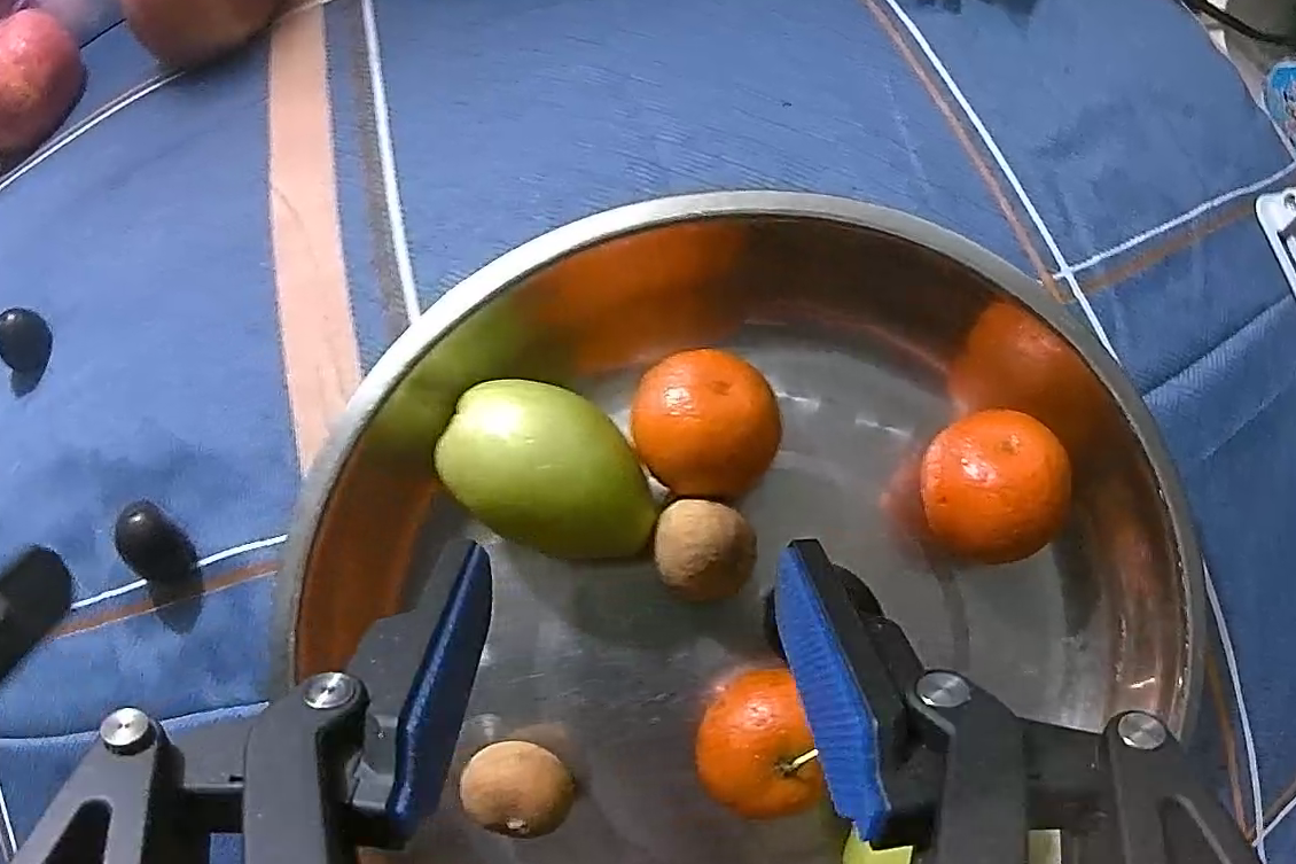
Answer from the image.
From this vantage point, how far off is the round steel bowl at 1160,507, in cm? That's 14.0 centimetres.
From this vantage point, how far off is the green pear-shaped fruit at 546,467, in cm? That's 15.2 centimetres.
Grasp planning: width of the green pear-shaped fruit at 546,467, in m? Probably around 0.052 metres.
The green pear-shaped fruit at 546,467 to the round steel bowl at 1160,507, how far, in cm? My estimate is 15.5 centimetres.
